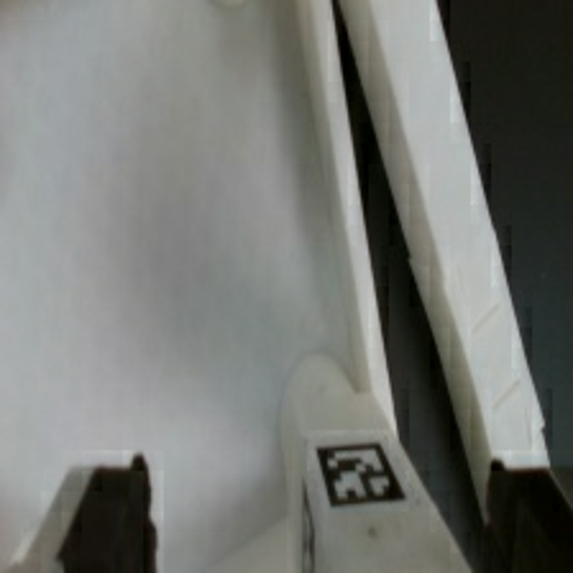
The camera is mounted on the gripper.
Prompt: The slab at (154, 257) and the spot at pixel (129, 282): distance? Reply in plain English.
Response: Roughly 11 mm in a straight line.

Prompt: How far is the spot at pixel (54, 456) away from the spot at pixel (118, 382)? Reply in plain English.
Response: They're about 30 mm apart.

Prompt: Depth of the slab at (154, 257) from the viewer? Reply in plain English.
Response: The depth is 157 mm.

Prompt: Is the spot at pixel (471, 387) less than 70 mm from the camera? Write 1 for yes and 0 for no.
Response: 0

